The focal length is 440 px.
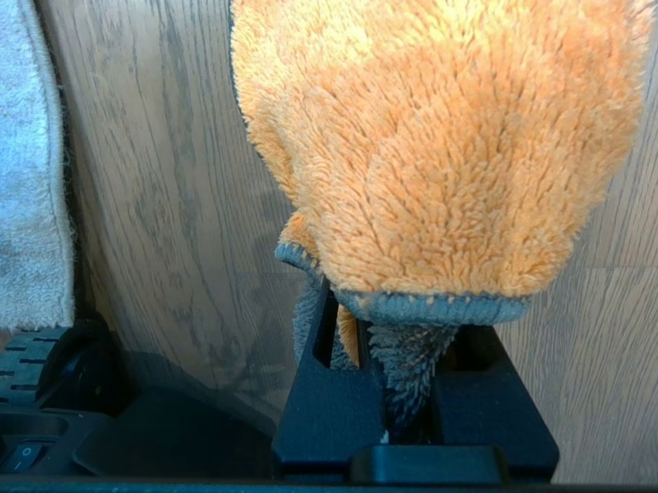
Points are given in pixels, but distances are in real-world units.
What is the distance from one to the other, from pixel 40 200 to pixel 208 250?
0.174 meters

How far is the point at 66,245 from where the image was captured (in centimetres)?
48.1

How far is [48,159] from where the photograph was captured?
0.449 meters

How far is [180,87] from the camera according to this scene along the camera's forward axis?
426 millimetres

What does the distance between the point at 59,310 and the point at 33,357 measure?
0.069m

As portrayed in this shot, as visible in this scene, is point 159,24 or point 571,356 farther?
point 571,356

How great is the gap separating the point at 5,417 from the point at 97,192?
224 mm

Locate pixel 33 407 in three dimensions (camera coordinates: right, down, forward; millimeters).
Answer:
(-273, 149, 419)

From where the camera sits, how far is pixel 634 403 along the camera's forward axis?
525mm

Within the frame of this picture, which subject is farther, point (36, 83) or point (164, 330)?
point (164, 330)

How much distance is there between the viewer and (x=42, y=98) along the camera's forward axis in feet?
1.402

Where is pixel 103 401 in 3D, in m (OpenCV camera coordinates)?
(-0.259, 0.179, 0.517)

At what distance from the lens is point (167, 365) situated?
55.0 centimetres

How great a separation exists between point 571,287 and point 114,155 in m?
0.503

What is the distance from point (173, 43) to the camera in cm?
41.1

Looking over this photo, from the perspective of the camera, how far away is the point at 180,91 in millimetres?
427

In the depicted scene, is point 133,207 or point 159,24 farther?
point 133,207
